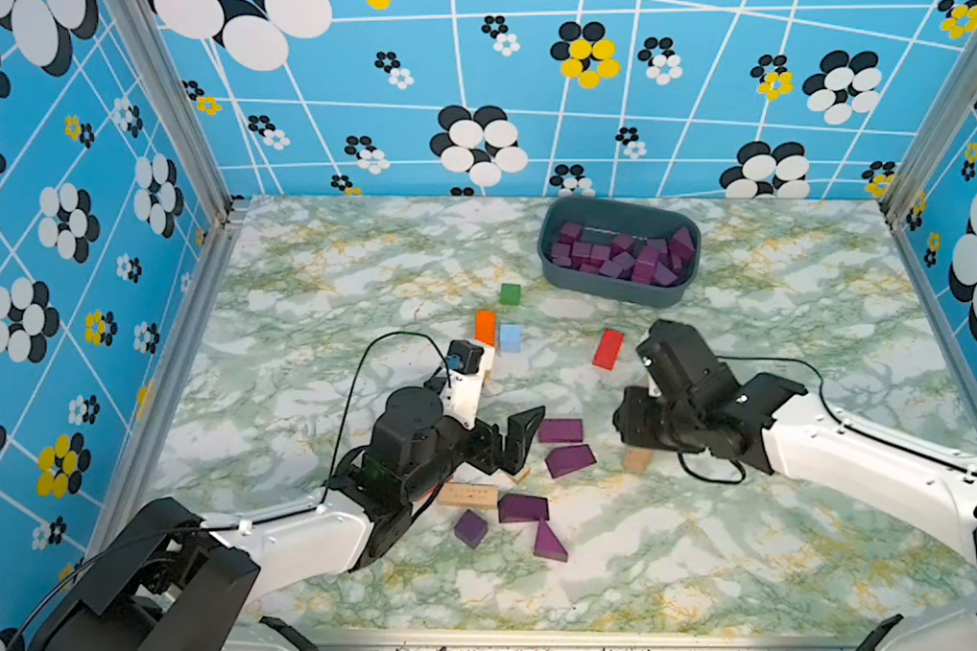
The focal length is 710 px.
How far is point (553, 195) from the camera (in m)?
1.252
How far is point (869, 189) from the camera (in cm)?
124.7
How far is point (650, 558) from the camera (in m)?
0.857
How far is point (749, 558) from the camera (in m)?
0.855
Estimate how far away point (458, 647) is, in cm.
81.6
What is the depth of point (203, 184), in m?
1.215
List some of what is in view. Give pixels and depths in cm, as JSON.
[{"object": "purple cube", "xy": [471, 529], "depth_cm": 86.3}, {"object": "teal storage bin", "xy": [617, 251], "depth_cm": 112.9}, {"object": "natural wood brick", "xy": [466, 496], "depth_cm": 89.2}, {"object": "purple triangle block", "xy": [548, 545], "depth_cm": 84.5}]
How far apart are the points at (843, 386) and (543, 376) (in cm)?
42.4
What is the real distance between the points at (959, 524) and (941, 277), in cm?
79.8
